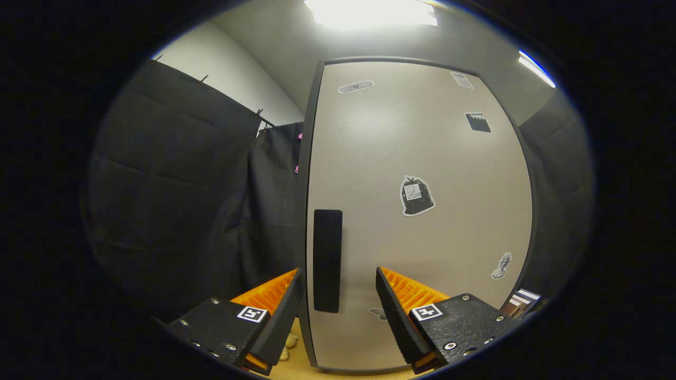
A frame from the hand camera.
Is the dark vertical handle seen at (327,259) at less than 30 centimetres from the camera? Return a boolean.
True
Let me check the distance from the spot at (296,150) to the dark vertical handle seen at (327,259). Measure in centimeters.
Roughly 104.2 centimetres.
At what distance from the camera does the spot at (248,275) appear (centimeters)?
Roughly 73.7 centimetres.
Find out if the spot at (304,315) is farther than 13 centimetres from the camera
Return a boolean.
True
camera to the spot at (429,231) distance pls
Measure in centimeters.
Roughly 17.7 centimetres.
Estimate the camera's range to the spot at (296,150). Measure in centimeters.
Roughly 107.9 centimetres.
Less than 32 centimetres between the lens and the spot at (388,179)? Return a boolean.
True
